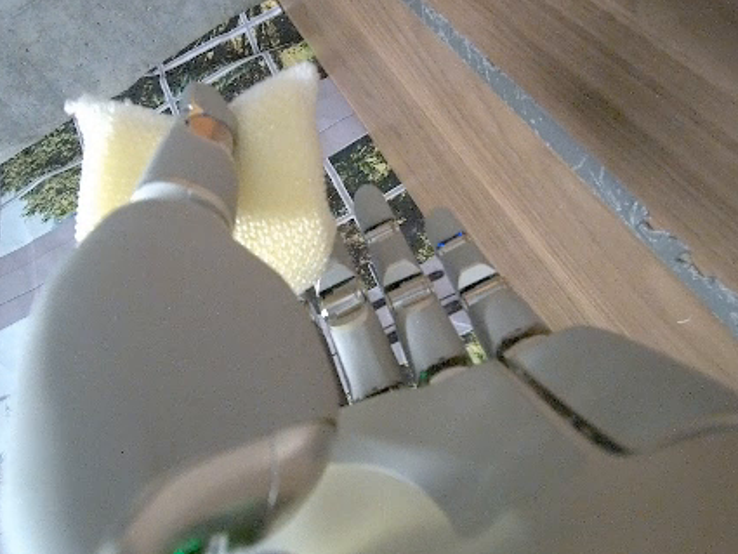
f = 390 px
Along the camera's viewing axis, the surface at x=601, y=292 is thirty centimetres out.
The camera is separated from the surface at x=537, y=18 by twenty-four centimetres.
Of the surface at x=716, y=197 and the surface at x=157, y=77, the one with the larger depth is the surface at x=157, y=77.
Seen from the camera, the surface at x=132, y=75 lies at a depth of eighty centimetres.
The 3D distance between the surface at x=250, y=11 and the surface at x=537, y=18 comes to seventy-eight centimetres.
The z-distance from the camera to the surface at x=676, y=230 is twenty-two centimetres.
